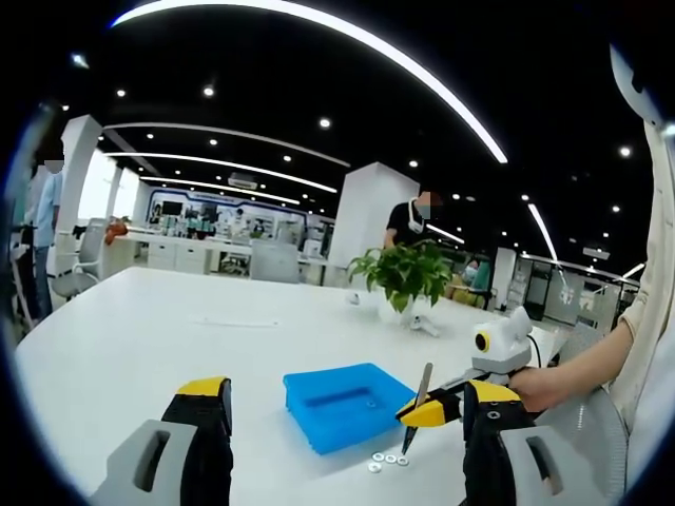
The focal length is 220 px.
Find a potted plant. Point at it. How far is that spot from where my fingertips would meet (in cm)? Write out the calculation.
Where the fingertips would meet: at (356, 378), depth ≈ 11.6 cm
Potted plant: at (413, 271), depth ≈ 73.6 cm
Ahead = object depth - fingertip depth = 73.6 - 11.6 = 62.0 cm
Right of the fingertips ≈ 21.4 cm
Down from the fingertips ≈ -6.9 cm
Straight-line distance = √(ahead² + right² + down²) = √(62.0² + 21.4² + (-6.9)²) = 66.0 cm
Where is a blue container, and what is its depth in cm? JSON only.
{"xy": [345, 406], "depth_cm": 30.7}
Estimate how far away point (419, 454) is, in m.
0.214
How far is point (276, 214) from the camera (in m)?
5.066
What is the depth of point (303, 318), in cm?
68.4
